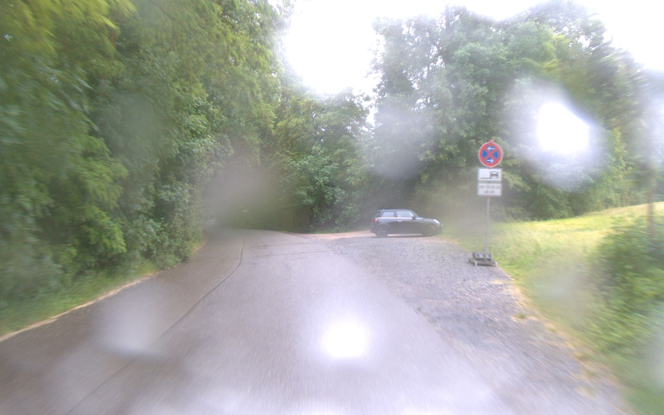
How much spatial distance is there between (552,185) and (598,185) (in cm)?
419

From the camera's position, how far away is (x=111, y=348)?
270 inches

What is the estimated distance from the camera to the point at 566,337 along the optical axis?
6.97m

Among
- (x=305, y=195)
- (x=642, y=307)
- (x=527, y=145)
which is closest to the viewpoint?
(x=642, y=307)

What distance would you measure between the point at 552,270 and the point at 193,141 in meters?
10.7

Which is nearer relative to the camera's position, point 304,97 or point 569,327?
point 569,327

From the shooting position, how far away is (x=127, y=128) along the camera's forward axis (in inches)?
599

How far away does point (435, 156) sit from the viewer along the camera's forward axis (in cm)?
3500

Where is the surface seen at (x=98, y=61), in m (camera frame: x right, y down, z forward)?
(-6.45, -3.84, 16.17)

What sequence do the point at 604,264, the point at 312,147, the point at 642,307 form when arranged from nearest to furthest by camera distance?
the point at 642,307, the point at 604,264, the point at 312,147

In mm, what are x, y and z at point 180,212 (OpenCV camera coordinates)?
(-4380, 137, 16924)

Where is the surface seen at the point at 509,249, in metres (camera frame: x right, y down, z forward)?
(5.30, 1.20, 17.23)

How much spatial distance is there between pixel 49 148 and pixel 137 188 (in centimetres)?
626

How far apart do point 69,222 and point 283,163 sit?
112 feet

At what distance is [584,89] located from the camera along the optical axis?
30.4ft

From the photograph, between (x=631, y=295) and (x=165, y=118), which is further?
(x=165, y=118)

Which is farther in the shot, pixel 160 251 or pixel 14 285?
pixel 160 251

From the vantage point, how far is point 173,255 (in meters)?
19.3

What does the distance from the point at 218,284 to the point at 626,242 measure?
8227mm

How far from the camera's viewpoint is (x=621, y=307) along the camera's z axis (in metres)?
8.17

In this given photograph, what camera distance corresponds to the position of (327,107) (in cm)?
4726

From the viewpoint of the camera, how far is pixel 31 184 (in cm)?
858

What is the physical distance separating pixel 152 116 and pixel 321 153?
27541 millimetres
